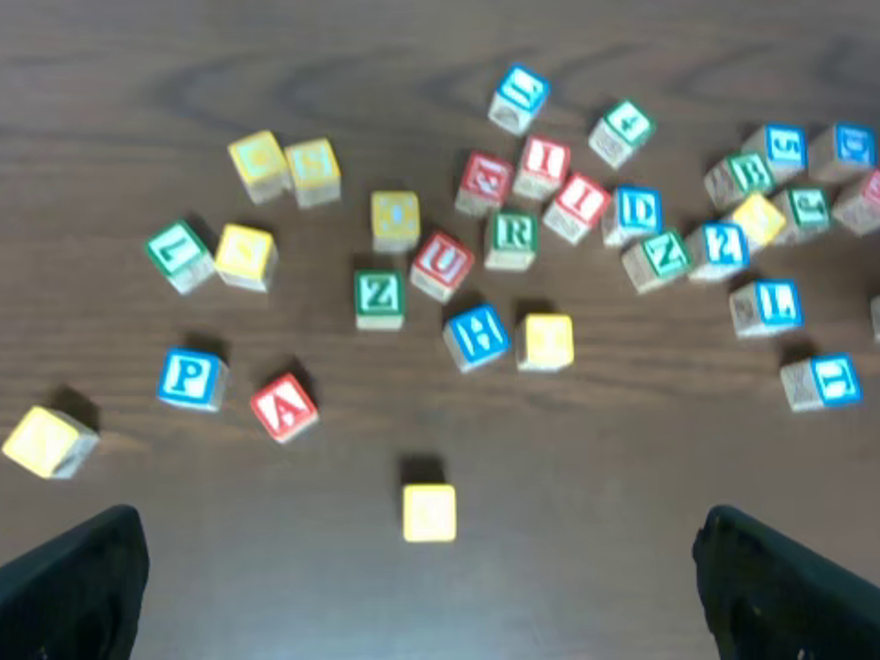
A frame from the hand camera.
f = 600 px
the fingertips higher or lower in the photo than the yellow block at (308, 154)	lower
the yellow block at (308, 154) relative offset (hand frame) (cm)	left by 7.1, up by 0.3, forward by 33.3
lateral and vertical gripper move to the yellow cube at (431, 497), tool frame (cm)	right by 0.9, down by 16.7
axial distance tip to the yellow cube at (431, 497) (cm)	19.7
